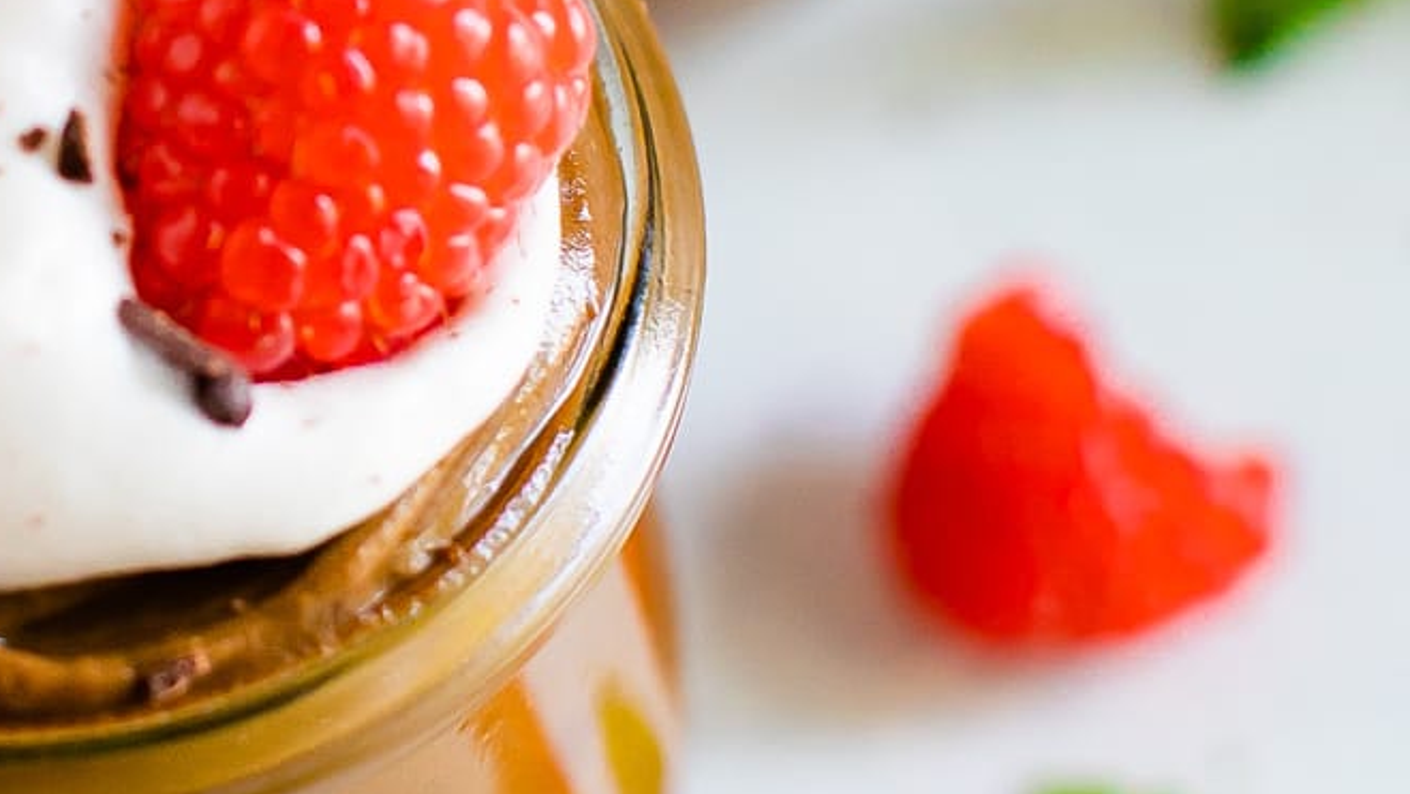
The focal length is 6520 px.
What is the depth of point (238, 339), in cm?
29.3
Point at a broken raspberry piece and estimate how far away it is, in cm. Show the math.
Position in the image: (1062, 497)
Edge pixels: (914, 422), (1231, 581)
Apparent span = sqrt((1231 - 914)^2 + (581 - 422)^2) = 355 px
Real span: about 2.2 cm
Distance from the camera = focal length * real span / apparent span = 6520 * 2.2 / 355 = 40.4 cm
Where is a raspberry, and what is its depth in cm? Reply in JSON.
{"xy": [334, 108], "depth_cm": 28.9}
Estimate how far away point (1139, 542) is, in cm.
40.0
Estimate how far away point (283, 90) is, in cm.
29.0
